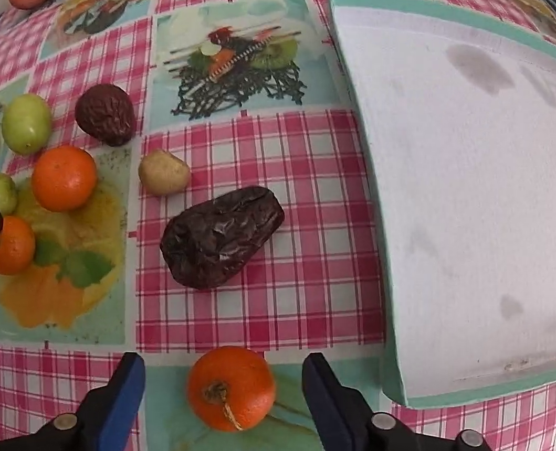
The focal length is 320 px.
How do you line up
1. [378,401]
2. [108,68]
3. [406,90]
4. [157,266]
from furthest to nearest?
[108,68] → [406,90] → [157,266] → [378,401]

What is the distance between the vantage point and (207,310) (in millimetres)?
142

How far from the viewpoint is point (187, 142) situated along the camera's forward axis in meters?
0.170

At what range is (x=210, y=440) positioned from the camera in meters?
0.121

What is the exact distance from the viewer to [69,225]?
16.0 cm

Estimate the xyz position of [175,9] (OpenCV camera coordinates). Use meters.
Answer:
(-0.070, -0.178, 0.207)

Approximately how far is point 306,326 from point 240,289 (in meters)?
0.035

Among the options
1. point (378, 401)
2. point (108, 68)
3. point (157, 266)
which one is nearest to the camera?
point (378, 401)

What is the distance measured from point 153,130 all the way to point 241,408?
15.6 cm

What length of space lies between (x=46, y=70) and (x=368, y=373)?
32.6 cm

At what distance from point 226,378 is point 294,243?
0.070 metres

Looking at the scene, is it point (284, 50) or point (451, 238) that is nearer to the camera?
point (451, 238)

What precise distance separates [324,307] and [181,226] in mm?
71

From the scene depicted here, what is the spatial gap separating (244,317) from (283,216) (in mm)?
48

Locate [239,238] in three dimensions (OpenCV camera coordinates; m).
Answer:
(-0.015, 0.005, 0.126)

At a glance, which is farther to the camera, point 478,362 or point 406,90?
point 406,90

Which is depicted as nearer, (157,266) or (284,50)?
(157,266)

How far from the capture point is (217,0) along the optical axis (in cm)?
20.6

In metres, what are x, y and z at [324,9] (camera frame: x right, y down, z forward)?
(0.042, -0.161, 0.200)

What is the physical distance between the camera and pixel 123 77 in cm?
19.3

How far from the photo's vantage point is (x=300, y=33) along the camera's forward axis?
194 mm

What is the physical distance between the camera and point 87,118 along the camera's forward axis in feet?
0.503

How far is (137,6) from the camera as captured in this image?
21.5cm
